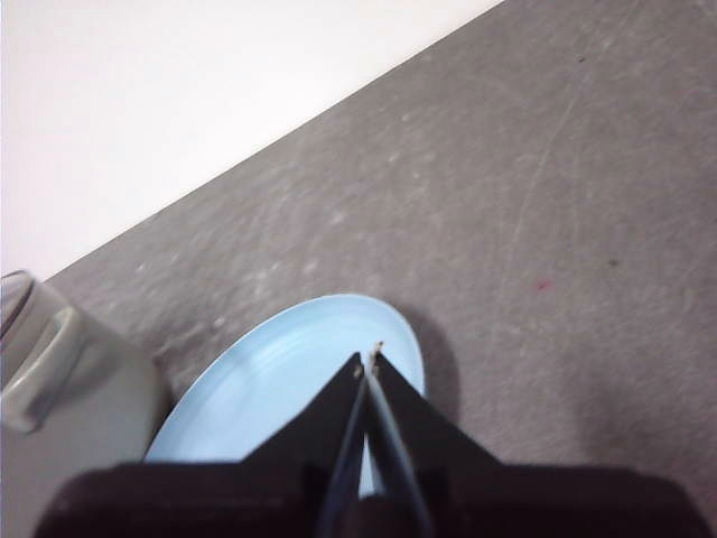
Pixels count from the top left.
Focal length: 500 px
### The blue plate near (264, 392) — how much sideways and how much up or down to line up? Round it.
I'd say 7 centimetres to the left and 13 centimetres down.

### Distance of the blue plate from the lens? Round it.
Looks like 34 centimetres.

